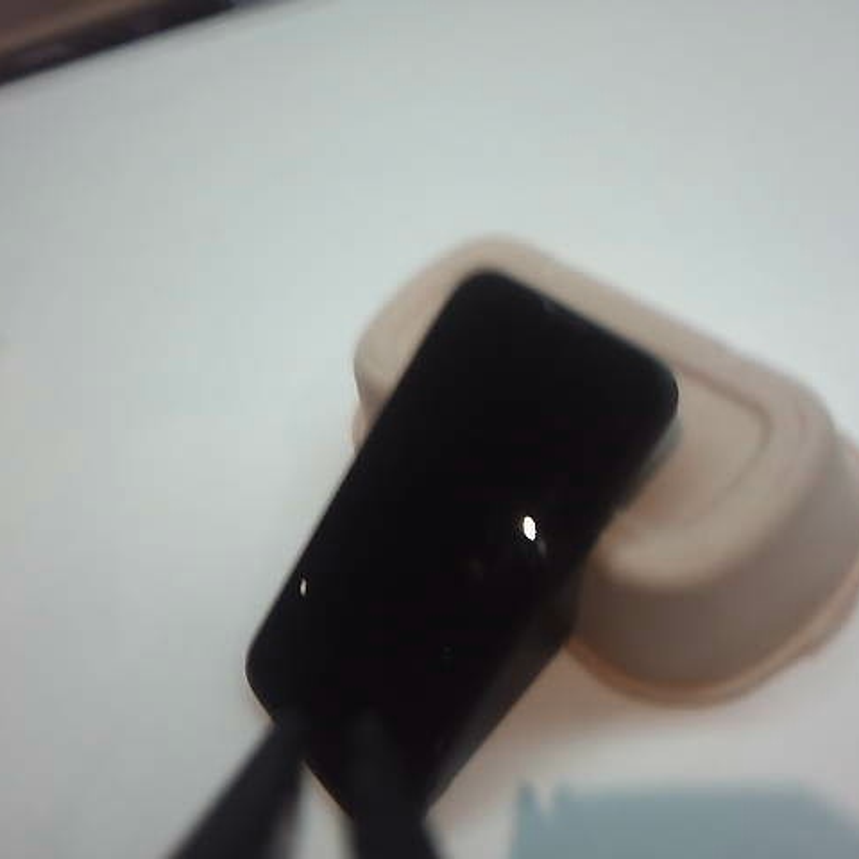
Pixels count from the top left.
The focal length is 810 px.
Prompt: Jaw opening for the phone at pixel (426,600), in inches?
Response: 3.3 in

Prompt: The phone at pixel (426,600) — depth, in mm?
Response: 238 mm

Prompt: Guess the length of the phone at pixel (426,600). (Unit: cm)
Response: 16.1 cm

